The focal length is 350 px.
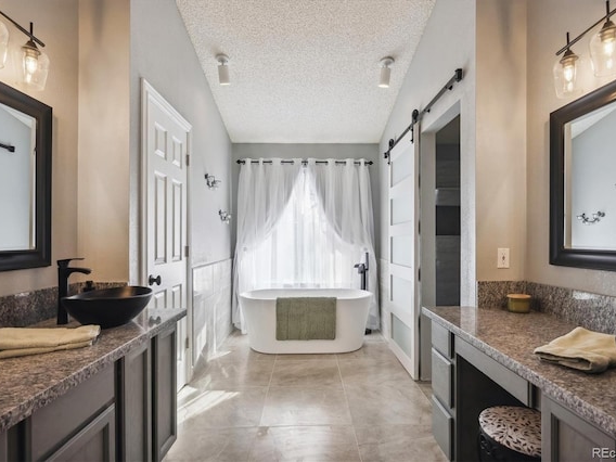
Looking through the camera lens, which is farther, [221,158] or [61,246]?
[221,158]

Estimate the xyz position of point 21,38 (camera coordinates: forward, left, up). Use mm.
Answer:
(1622, 1305, 877)

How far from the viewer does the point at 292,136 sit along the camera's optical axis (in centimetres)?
478

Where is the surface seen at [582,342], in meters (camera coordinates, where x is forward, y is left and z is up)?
(1.20, -0.96, -0.39)

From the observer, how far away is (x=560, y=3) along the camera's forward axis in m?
1.76

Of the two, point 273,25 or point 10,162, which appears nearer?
point 10,162

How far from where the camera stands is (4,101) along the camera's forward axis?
1528 mm

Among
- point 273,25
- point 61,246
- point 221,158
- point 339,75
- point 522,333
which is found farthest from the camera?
point 221,158

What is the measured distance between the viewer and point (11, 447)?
0.86 m

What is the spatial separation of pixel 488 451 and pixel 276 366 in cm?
232

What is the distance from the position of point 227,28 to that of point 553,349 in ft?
10.3

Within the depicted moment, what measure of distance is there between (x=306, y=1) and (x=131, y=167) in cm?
183

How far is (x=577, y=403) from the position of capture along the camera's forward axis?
2.90 feet

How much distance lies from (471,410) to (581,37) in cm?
180

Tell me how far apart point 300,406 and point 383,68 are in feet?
9.45

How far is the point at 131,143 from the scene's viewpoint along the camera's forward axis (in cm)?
203

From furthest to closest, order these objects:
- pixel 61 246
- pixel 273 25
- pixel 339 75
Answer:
pixel 339 75 > pixel 273 25 > pixel 61 246

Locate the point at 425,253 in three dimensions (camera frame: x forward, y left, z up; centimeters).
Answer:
(302, -103, -19)

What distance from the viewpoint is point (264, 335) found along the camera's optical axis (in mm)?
3754

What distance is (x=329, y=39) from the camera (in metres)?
3.05

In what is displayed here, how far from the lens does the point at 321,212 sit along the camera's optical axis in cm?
480

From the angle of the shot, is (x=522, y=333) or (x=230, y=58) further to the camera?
(x=230, y=58)

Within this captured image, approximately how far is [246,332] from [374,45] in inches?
139
